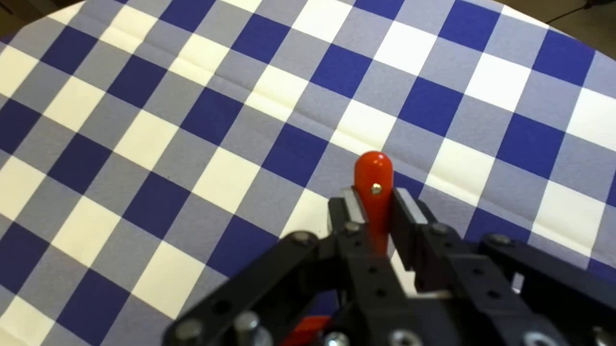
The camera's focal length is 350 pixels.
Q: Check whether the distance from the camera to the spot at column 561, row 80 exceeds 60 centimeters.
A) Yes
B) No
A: B
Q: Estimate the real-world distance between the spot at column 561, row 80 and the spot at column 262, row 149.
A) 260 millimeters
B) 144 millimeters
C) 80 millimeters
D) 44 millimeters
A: A
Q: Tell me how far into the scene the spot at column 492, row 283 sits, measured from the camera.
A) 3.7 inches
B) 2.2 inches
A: A
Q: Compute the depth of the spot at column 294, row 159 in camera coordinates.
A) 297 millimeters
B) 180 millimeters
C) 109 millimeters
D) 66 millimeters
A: A
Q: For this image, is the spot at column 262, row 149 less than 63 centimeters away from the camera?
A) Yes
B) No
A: A
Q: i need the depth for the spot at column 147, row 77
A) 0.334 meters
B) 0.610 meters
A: A
